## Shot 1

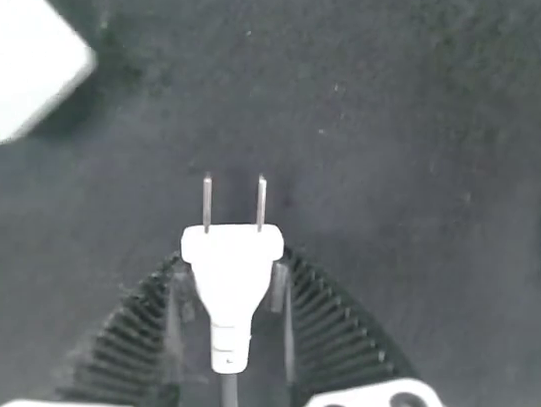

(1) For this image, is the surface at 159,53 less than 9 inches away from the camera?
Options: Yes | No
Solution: Yes
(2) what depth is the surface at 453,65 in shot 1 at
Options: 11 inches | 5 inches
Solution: 5 inches
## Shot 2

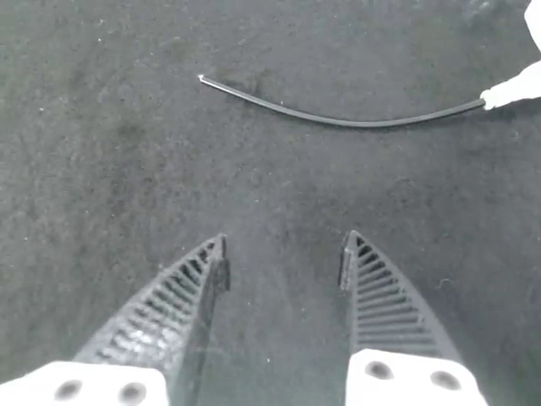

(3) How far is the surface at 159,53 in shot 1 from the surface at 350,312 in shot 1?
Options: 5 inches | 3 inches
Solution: 3 inches
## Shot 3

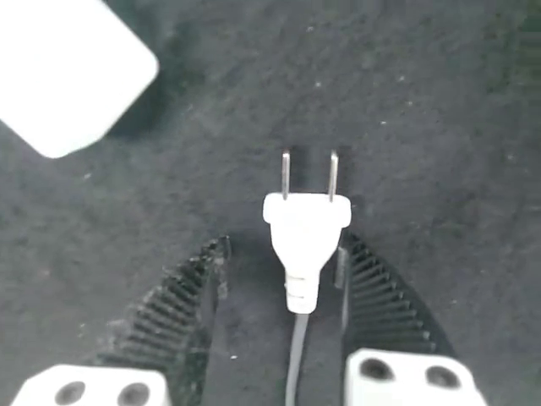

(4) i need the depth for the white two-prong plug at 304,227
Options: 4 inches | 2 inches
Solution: 4 inches
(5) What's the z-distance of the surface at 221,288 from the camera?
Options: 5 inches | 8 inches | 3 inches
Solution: 5 inches
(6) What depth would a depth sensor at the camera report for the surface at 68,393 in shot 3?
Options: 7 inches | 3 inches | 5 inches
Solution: 3 inches
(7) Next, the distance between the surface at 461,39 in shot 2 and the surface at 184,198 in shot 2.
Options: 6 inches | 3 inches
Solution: 6 inches
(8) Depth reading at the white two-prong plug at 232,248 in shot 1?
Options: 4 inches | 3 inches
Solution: 4 inches
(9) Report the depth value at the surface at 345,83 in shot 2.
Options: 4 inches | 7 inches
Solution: 7 inches
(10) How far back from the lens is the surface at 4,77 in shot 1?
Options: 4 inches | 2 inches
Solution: 4 inches
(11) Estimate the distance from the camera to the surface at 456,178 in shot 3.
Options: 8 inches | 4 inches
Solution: 4 inches
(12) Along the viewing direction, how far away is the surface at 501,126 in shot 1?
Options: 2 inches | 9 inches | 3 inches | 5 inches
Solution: 5 inches
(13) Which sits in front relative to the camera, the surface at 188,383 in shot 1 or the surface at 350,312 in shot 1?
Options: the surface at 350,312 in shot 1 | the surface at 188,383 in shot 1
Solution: the surface at 350,312 in shot 1
